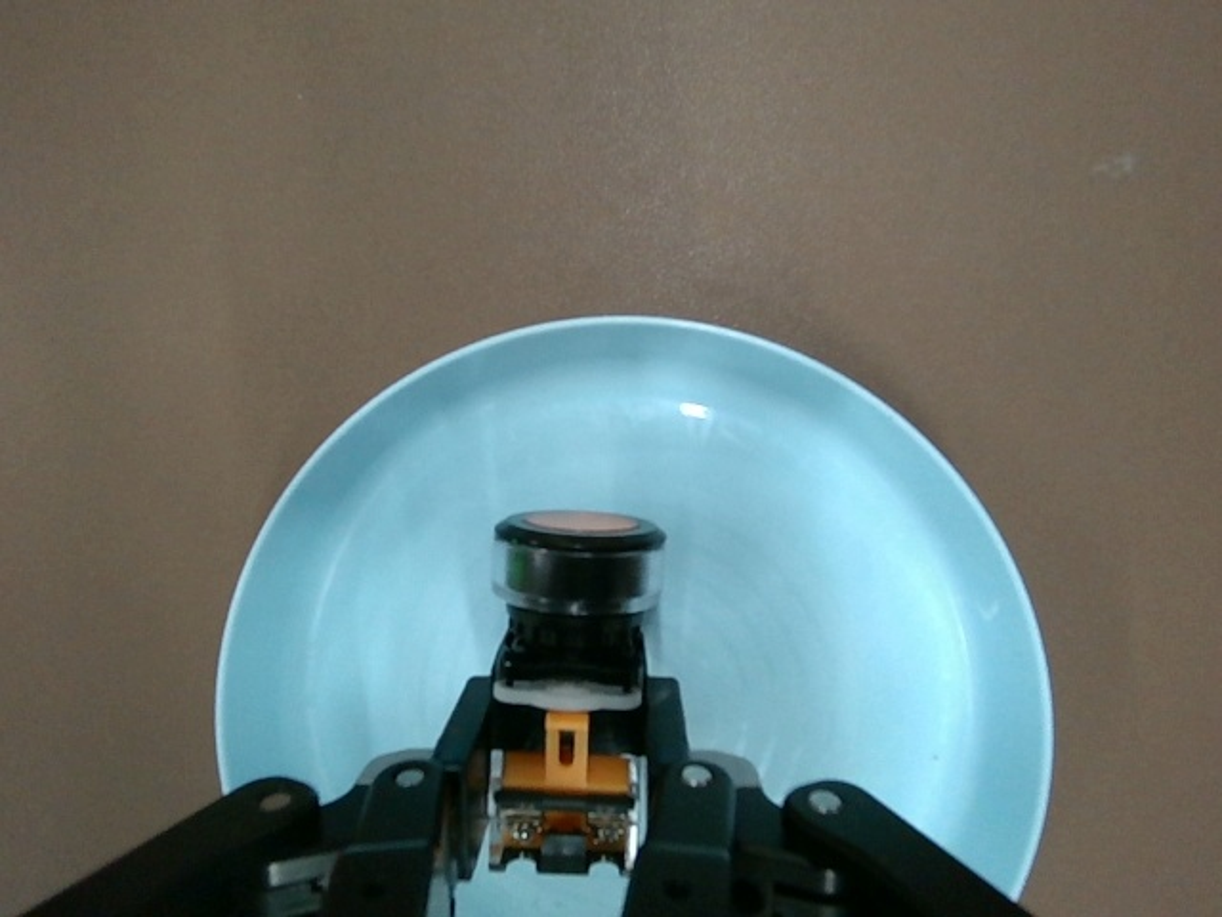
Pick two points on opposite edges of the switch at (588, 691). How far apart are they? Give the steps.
Actual size ~ 2.8 cm
Edge pixels: (493, 688), (642, 694)
Apparent size = sqrt((642 - 493)**2 + (694 - 688)**2) = 149 px
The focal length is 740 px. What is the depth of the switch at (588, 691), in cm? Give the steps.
Depth = focal length * actual size / apparent size = 740 * 2.8 / 149 = 13.9 cm
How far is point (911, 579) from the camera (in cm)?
17.1
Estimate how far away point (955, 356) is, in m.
0.173
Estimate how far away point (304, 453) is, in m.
0.182
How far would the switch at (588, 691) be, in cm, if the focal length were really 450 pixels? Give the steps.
Depth = focal length * actual size / apparent size = 450 * 2.8 / 149 = 8.5 cm
